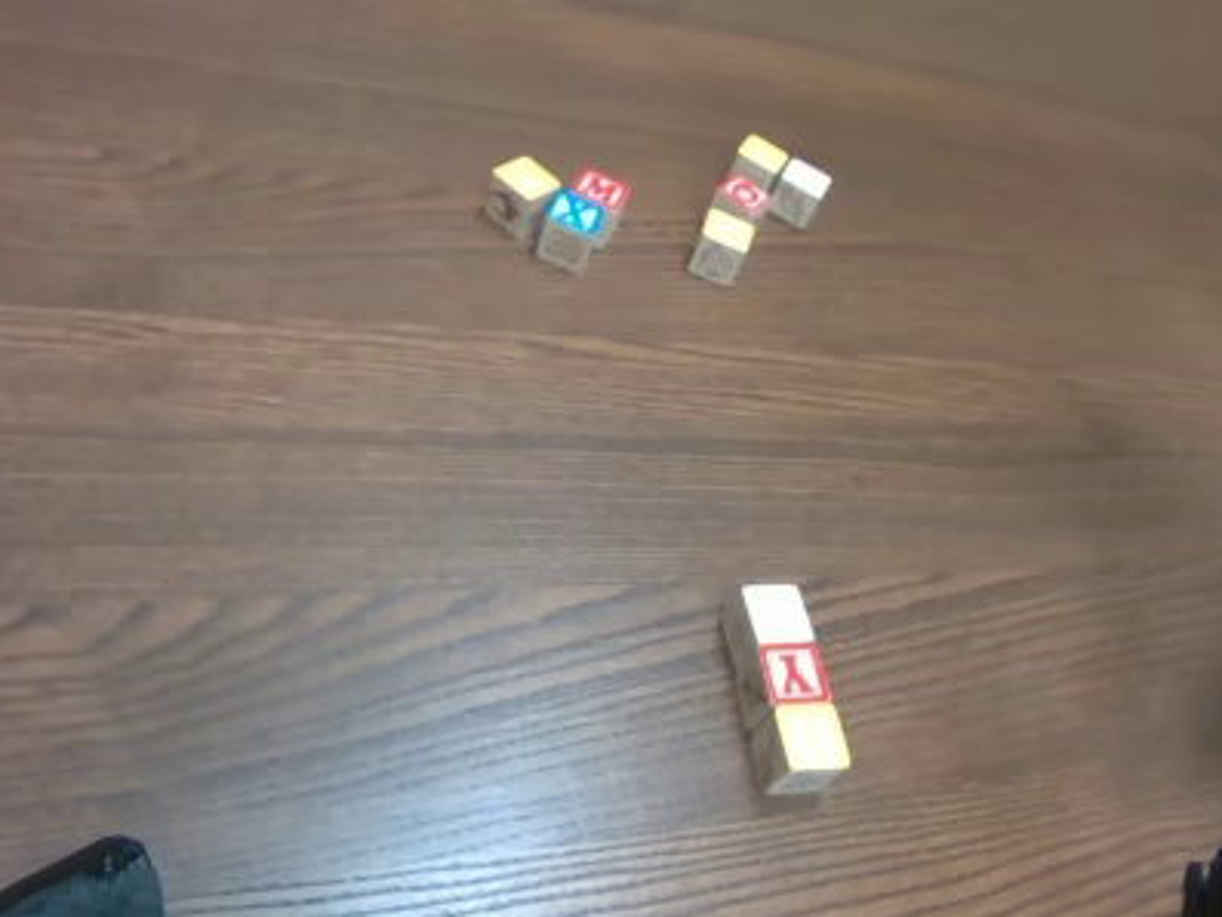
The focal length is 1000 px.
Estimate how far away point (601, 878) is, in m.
0.400
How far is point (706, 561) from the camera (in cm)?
50.8
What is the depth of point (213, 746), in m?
0.379
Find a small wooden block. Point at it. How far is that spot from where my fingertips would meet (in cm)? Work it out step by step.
Where the fingertips would meet: pixel (656, 895), depth ≈ 9.5 cm
Small wooden block: pixel (521, 180), depth ≈ 58.3 cm
Ahead = object depth - fingertip depth = 58.3 - 9.5 = 48.8 cm
Right of the fingertips ≈ -8.4 cm
Down from the fingertips ≈ -24.5 cm
Straight-line distance = sqrt(ahead^2 + right^2 + down^2) = sqrt(48.8^2 + (-8.4)^2 + (-24.5)^2) = 55.2 cm
